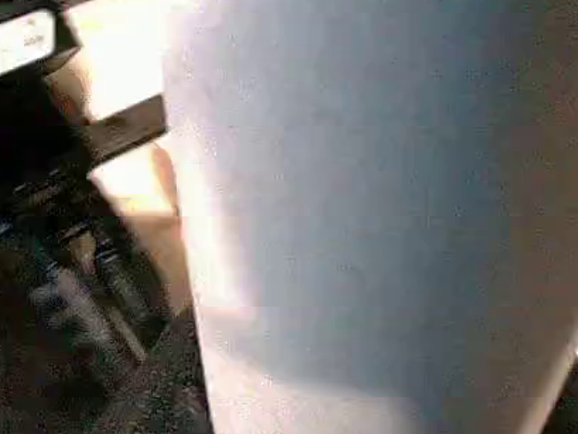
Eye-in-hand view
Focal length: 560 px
Prompt: Tell me how far into the scene the surface at (x=81, y=379) sits, measured from the camera. Measure in cm. A rough figure will do.
Response: 21 cm

Prompt: Give me the range from the camera to the tube at (x=420, y=205). Measure in cm. A rough figure will do.
Response: 4 cm

Prompt: What is the distance between the camera and the surface at (x=329, y=6), in cm? A rough figure will do.
Response: 4 cm

Prompt: I'm checking: the surface at (x=320, y=113) further than 1.8 cm from the camera?
Response: Yes

Prompt: I'd like to know the distance between the tube at (x=420, y=205) and the surface at (x=320, y=113). Measure in cm. A rough figure will do.
Response: 1 cm

Prompt: ok so the surface at (x=426, y=344) and the surface at (x=140, y=427), which one is further away from the camera in this shot
Response: The surface at (x=140, y=427)

Prompt: How far away from the viewer does the surface at (x=167, y=388) sit, in cm? A rough figure will do.
Response: 8 cm

